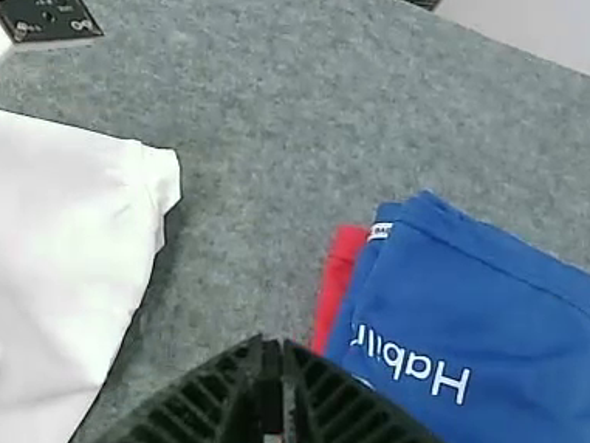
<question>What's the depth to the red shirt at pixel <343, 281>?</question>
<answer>About 16.2 in.</answer>
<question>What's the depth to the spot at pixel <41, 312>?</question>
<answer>About 14.3 in.</answer>
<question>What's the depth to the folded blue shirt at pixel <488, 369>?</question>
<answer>About 15.2 in.</answer>
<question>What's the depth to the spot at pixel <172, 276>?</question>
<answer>About 15.7 in.</answer>
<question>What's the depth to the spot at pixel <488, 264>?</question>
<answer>About 16.0 in.</answer>
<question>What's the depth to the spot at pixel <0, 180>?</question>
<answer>About 15.3 in.</answer>
